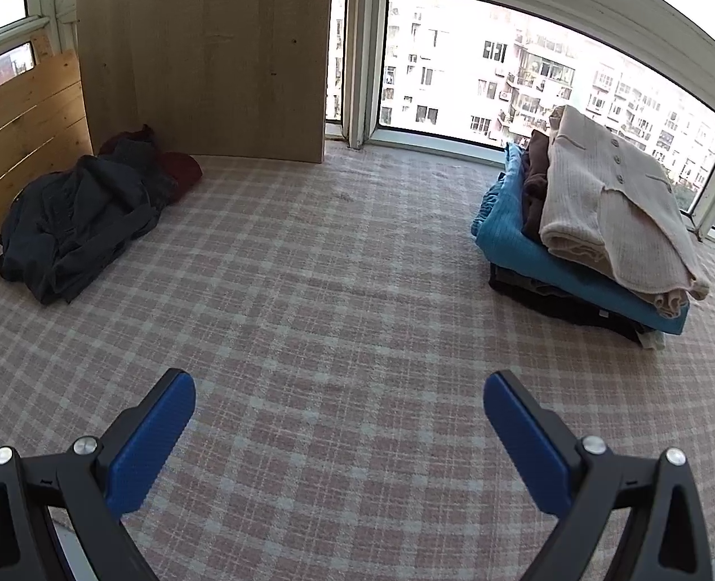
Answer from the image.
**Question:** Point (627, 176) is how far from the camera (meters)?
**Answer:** Maybe 0.298 meters.

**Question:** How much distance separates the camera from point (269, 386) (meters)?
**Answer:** Close to 0.281 meters.

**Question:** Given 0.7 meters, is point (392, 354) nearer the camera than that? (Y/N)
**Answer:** Y

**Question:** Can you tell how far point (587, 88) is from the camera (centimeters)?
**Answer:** It's about 44.1 centimeters away.

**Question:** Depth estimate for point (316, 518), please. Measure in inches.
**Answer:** It's roughly 8.3 inches from the lens.

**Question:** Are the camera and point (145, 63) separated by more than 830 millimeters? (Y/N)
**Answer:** N

